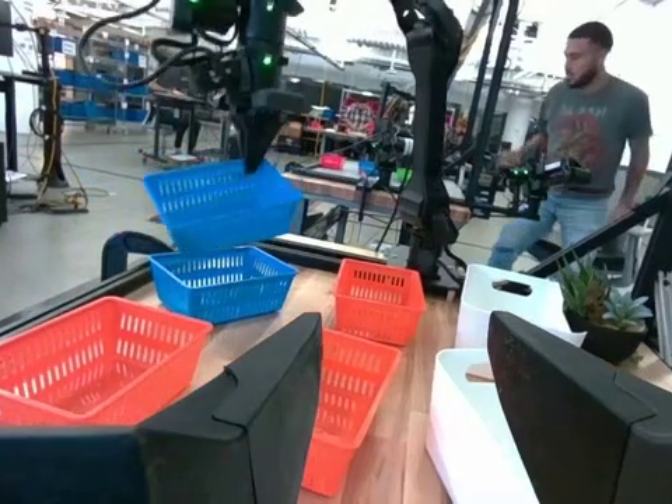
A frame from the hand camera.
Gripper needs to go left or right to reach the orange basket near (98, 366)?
left
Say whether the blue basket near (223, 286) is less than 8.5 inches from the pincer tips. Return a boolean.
false
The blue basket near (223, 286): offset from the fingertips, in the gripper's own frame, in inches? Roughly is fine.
7 inches left; 6 inches down; 15 inches forward
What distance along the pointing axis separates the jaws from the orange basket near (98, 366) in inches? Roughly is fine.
10 inches
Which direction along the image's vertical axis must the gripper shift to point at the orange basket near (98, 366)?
down
